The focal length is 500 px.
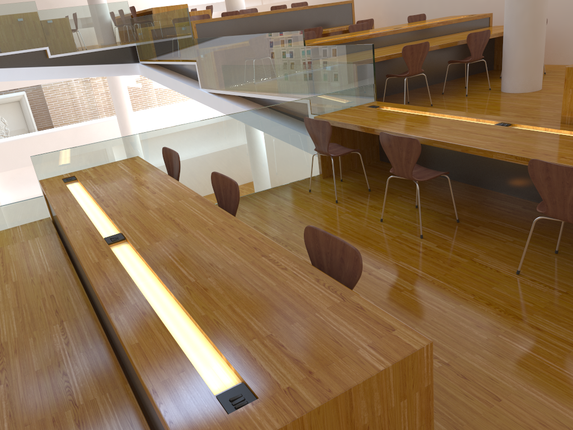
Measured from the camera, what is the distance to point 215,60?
7376mm

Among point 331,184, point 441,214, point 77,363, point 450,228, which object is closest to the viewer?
point 77,363

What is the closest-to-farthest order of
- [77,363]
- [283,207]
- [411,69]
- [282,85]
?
[77,363], [283,207], [411,69], [282,85]

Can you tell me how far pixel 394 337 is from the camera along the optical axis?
4.91ft

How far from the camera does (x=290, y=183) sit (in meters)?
4.82

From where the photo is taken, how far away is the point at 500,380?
6.89 ft

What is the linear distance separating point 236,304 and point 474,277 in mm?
1673

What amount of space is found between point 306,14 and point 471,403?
7939mm

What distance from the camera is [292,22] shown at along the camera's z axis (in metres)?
8.58

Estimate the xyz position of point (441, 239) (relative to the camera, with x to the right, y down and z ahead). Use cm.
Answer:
(104, 17, 335)

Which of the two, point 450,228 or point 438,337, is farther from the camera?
point 450,228

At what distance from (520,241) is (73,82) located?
13.3 m

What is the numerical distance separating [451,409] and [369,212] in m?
2.09

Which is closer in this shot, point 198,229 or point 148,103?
point 198,229

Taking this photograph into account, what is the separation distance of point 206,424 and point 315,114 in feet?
12.4

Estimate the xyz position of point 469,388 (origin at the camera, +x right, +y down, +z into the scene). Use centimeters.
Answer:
(77, 73, 208)

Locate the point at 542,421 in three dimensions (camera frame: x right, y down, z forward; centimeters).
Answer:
(97, 78, 188)

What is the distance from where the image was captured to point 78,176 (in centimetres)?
369

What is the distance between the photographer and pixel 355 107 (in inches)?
189

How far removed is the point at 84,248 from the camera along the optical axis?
2.41 m

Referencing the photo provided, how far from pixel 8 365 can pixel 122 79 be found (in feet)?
37.0

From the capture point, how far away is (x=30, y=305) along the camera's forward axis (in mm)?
2594
